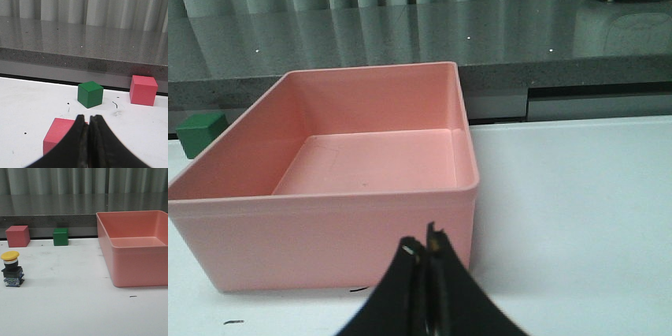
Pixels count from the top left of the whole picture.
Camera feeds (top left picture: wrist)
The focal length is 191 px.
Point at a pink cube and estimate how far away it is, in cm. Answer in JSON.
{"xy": [58, 134], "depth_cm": 29.5}
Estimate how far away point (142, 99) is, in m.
0.513
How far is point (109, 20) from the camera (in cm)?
115.4
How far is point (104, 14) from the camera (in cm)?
113.1
